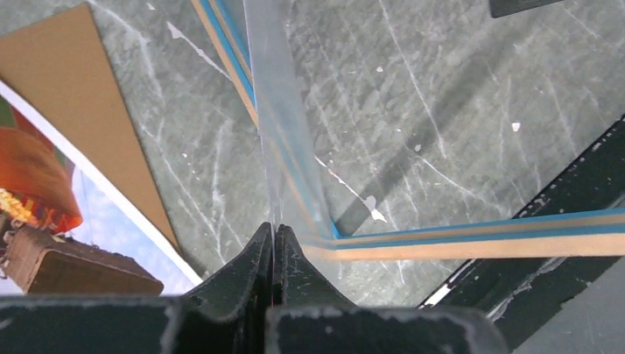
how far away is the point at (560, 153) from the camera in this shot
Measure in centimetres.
About 42 cm
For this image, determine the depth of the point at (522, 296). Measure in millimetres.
About 443 mm
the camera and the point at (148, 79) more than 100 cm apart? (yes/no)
No
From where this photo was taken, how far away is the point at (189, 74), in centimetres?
About 42 cm
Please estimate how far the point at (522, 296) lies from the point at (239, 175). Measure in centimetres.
About 36 cm
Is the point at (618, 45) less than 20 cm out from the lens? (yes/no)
No
